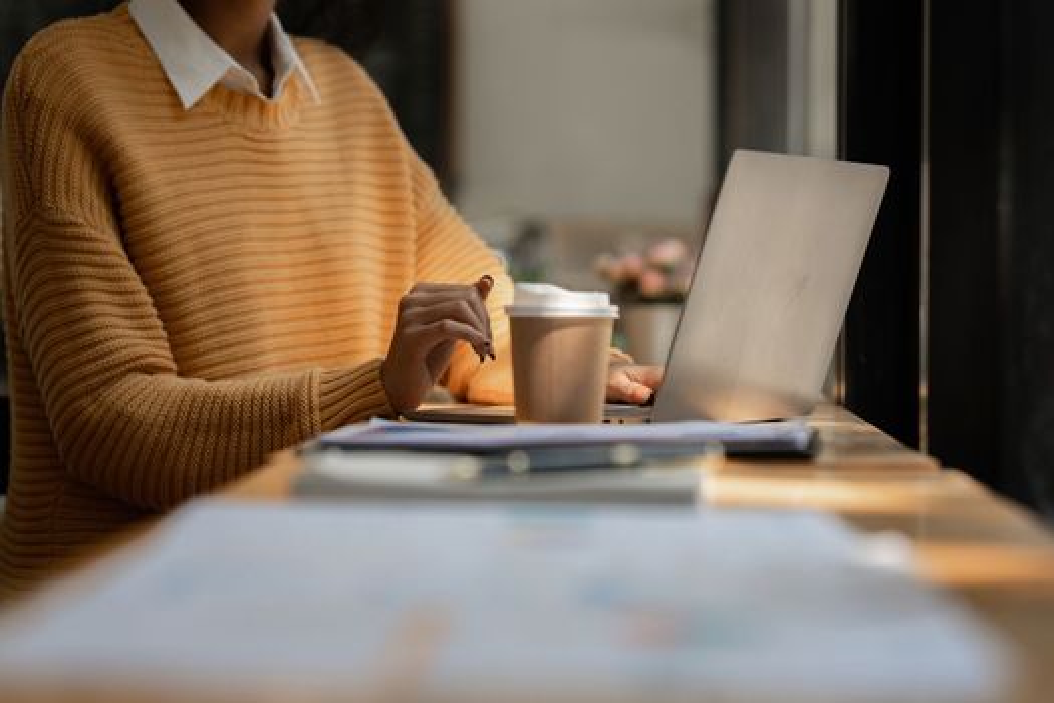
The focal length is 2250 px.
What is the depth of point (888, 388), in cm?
241.0
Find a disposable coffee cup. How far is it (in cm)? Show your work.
Position in the image: (561, 352)
Edge pixels: (559, 288), (561, 420)
Span in pixels = sqrt((561 - 559)^2 + (420 - 288)^2) = 132 px
True span ≈ 10.3 cm
Distance = focal length * true span / span in pixels = 2250 * 10.3 / 132 = 175.6 cm
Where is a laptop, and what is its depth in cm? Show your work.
Position in the image: (757, 296)
Edge pixels: (629, 420), (886, 167)
Span in pixels = sqrt((886 - 629)^2 + (420 - 167)^2) = 361 px
True span ≈ 28.7 cm
Distance = focal length * true span / span in pixels = 2250 * 28.7 / 361 = 178.9 cm
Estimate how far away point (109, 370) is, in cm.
194.8
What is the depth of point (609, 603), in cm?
108.9
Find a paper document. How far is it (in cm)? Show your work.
Position in the image: (577, 436)
Edge pixels: (324, 436), (814, 436)
Span in pixels = 814 - 324 = 490 px
True span ≈ 33.9 cm
Distance = focal length * true span / span in pixels = 2250 * 33.9 / 490 = 155.7 cm
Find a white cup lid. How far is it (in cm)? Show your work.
Position in the image: (559, 302)
Edge pixels: (514, 300), (617, 308)
Span in pixels = sqrt((617 - 514)^2 + (308 - 300)^2) = 103 px
True span ≈ 8.0 cm
Distance = focal length * true span / span in pixels = 2250 * 8.0 / 103 = 174.8 cm
